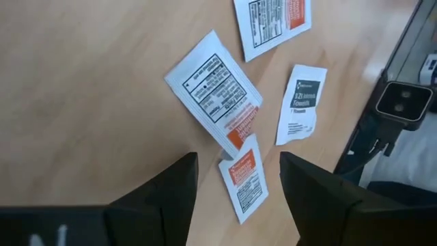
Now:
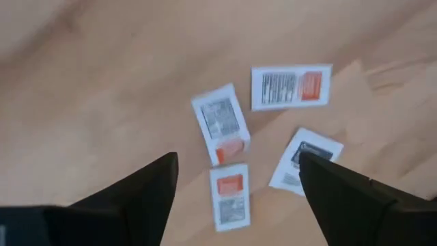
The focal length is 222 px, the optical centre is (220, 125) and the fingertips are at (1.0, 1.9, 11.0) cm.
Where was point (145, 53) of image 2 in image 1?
out of view
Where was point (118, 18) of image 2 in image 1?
out of view
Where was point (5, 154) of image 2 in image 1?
out of view
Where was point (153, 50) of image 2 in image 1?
out of view
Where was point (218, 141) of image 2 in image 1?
[226, 122]
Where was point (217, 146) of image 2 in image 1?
[227, 129]
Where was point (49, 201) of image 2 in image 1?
out of view
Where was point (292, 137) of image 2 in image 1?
[289, 79]
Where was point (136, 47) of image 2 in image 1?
out of view
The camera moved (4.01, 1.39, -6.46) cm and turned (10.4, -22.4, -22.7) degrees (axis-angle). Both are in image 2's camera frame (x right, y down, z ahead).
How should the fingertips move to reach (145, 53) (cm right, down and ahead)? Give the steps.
In image 1: out of view, so can't triangulate
Depth by eye ~ 14.2 cm
Right of the camera = (x - centre x) * depth / focal length = (145 - 220) * 14.2 / 222 = -4.8 cm
Down from the camera = (y - centre y) * depth / focal length = (53 - 125) * 14.2 / 222 = -4.6 cm
Offset = (right, down, depth) - fingertips = (-4.8, -4.6, 14.2) - (1.0, 1.9, 11.0) = (-5.8, -6.5, 3.2) cm
Would the fingertips close on that exact spot? no
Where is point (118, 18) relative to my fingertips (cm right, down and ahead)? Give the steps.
In image 1: out of view, so can't triangulate
Depth by eye ~ 13.3 cm
Right of the camera = (x - centre x) * depth / focal length = (118 - 220) * 13.3 / 222 = -6.1 cm
Down from the camera = (y - centre y) * depth / focal length = (18 - 125) * 13.3 / 222 = -6.4 cm
Offset = (right, down, depth) - fingertips = (-6.1, -6.4, 13.3) - (1.0, 1.9, 11.0) = (-7.1, -8.3, 2.3) cm
Would the fingertips close on that exact spot? no
